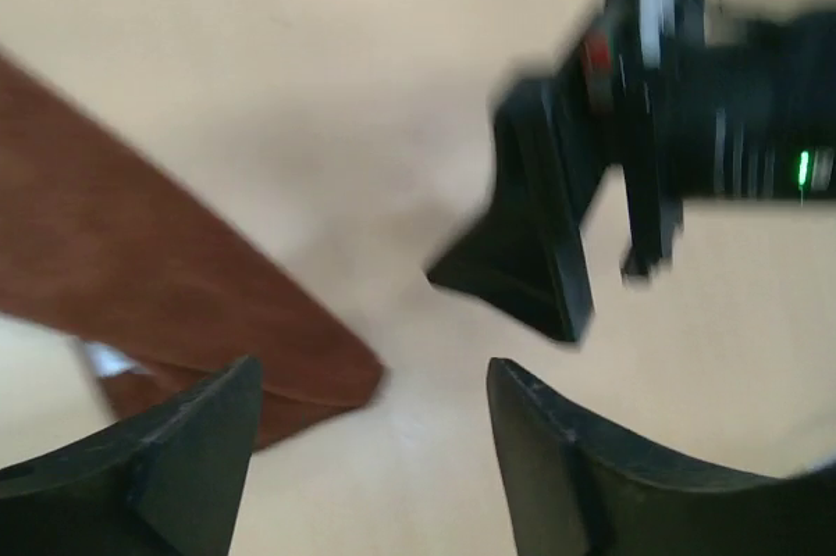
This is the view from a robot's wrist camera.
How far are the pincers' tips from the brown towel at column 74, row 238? Roughly 0.197 m.
